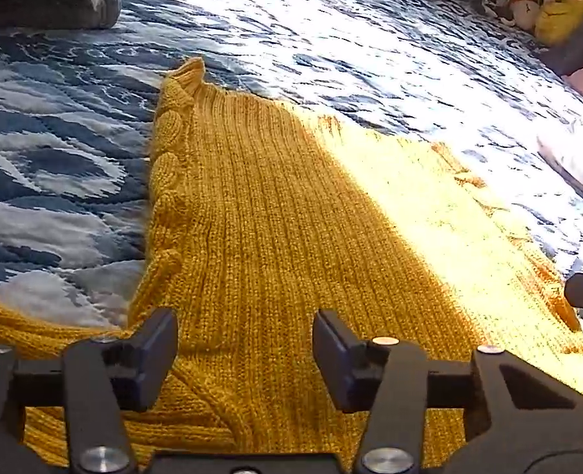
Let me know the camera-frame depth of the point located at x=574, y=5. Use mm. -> About 1421 millimeters
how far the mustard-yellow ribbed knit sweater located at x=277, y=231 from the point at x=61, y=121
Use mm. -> About 150 millimeters
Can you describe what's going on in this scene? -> A yellow knit garment is spread out on a blue and white fabric surface, with bright light falling across its right side. Black gripper parts are visible along the bottom edge, over the garment. A few other objects are partly visible near the edges of the view.
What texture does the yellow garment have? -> Ribbed knit
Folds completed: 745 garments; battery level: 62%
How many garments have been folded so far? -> So far, 745 garments have been folded.
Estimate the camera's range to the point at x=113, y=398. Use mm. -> About 75 millimeters
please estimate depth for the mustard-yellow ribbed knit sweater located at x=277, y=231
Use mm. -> About 247 millimeters
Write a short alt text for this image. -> A robot gripper reaches toward a mustard-yellow knit garment lying on a blue and white patterned fabric surface.
